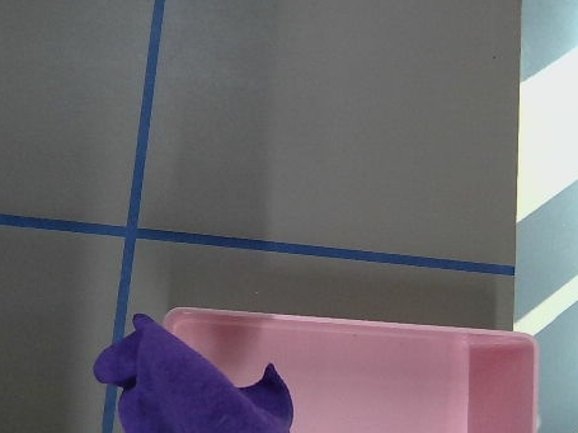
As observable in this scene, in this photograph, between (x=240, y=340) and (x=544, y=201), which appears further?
(x=544, y=201)

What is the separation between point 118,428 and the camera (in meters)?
0.527

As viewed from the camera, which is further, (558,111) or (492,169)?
(558,111)

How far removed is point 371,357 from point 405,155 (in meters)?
0.214

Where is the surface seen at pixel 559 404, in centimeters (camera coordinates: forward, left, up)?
(151.3, -69.4, -48.4)

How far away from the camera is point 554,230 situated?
5.234 ft

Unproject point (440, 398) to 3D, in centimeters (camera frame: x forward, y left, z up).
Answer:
(59.1, -15.2, -18.3)

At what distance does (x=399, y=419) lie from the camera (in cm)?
57.9

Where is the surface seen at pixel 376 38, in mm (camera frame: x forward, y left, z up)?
(643, -94, 191)

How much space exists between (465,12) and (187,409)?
22.17 inches

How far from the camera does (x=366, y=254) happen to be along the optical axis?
23.74 inches

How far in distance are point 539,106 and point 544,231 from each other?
349mm

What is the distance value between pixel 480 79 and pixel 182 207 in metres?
0.356

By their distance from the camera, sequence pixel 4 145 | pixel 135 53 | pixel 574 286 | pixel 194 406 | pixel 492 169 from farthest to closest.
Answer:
pixel 574 286 > pixel 492 169 > pixel 135 53 > pixel 4 145 > pixel 194 406

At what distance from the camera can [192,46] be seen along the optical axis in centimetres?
60.2

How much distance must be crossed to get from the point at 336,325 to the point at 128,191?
0.236 metres

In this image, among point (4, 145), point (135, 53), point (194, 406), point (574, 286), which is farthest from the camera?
point (574, 286)

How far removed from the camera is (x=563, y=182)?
5.329ft

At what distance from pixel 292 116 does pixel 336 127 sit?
4.7 cm

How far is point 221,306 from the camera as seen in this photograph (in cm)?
56.5

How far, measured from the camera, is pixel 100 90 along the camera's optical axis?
1.889 feet

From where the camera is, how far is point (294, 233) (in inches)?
23.28

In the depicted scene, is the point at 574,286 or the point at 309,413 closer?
the point at 309,413
